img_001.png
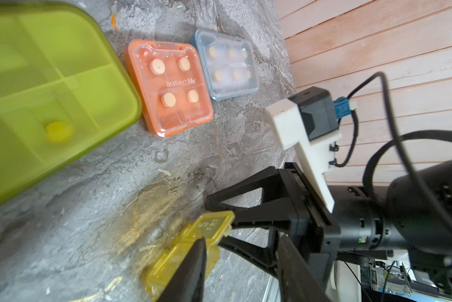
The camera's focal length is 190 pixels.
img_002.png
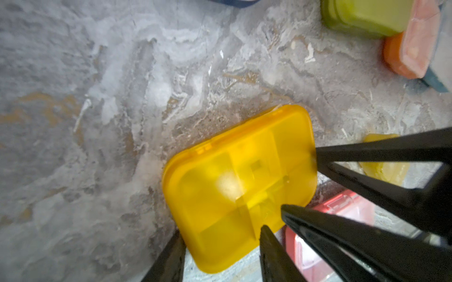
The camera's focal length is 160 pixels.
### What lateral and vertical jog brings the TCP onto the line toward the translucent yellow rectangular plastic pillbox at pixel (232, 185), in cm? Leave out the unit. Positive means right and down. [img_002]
+0.5, -3.3

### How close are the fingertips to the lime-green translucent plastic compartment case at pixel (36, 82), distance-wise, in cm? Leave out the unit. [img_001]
12.1

